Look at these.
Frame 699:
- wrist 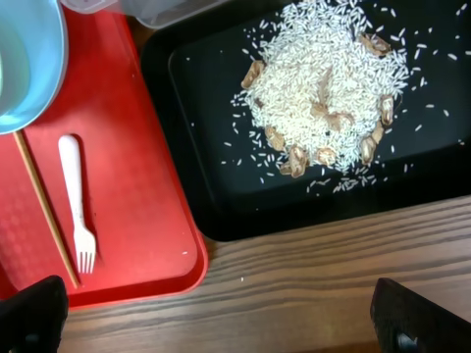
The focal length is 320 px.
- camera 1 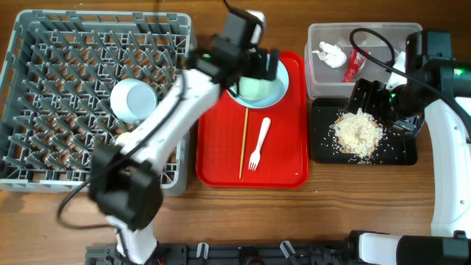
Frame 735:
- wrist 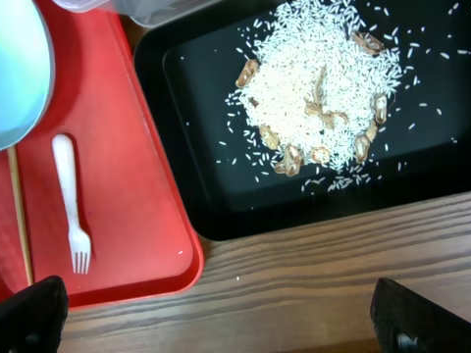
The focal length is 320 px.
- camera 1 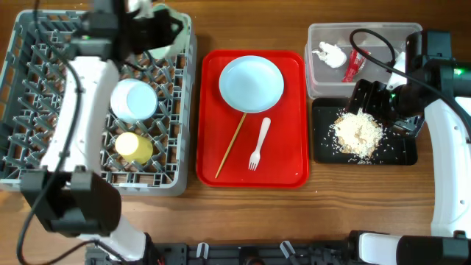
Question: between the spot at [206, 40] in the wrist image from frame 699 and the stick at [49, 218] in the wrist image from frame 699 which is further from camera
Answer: the stick at [49, 218] in the wrist image from frame 699

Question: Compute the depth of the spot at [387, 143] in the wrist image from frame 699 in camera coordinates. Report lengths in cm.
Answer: approx. 27.7 cm

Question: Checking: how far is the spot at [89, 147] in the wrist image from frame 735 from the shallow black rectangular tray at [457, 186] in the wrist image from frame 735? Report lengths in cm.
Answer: approx. 33.4 cm

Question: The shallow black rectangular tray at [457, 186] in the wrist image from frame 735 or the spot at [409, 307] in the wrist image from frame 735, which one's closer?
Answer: the spot at [409, 307] in the wrist image from frame 735

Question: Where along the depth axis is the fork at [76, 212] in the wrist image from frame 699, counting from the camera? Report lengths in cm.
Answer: approx. 33.9 cm

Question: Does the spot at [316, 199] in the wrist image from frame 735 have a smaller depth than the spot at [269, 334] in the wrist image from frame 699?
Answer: yes

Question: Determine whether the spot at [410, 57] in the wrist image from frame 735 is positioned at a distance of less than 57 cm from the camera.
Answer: yes

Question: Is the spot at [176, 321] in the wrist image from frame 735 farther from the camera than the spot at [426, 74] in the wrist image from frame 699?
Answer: yes

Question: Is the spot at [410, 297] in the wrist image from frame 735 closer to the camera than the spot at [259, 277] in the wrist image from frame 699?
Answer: yes

